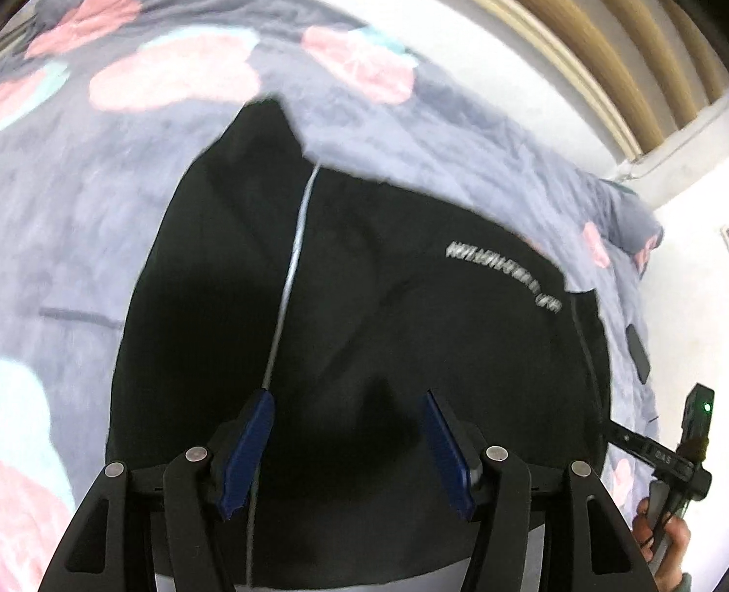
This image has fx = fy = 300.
(1) Report the depth value at the point at [196, 321].
(A) 6.9 cm
(B) 12.7 cm
(C) 3.8 cm
(D) 23.4 cm
Solution: B
(2) Report the depth value at the point at [177, 252].
(A) 13.8 cm
(B) 20.1 cm
Solution: A
(3) Report the depth value at the point at [213, 199].
(A) 25.2 cm
(B) 15.8 cm
Solution: B
(4) Report the depth value at the point at [456, 88].
(A) 48.8 cm
(B) 108.0 cm
(C) 32.8 cm
(D) 72.6 cm
Solution: A
(5) Report the depth value at the point at [301, 96].
(A) 15.6 cm
(B) 31.7 cm
Solution: B
